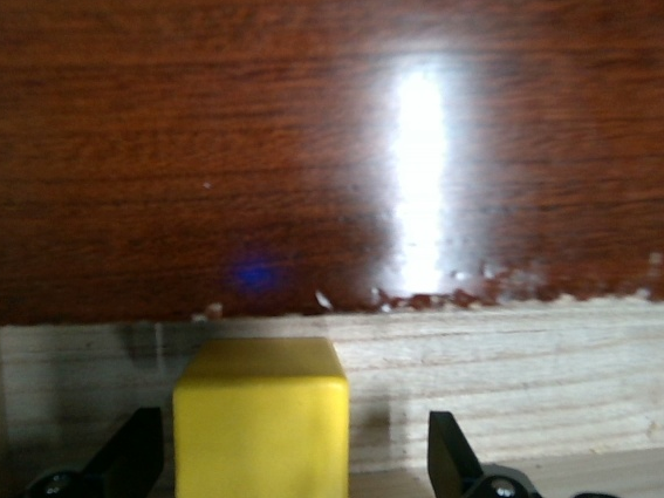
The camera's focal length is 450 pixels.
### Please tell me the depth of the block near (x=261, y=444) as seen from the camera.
4.8 inches

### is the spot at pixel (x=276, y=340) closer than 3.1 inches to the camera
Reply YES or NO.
NO

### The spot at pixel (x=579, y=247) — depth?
3.6 inches

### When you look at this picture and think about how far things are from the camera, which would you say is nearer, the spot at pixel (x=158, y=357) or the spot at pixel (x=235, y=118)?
the spot at pixel (x=235, y=118)

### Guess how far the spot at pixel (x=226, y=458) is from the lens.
4.7 inches

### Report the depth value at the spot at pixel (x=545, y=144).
3.6 inches

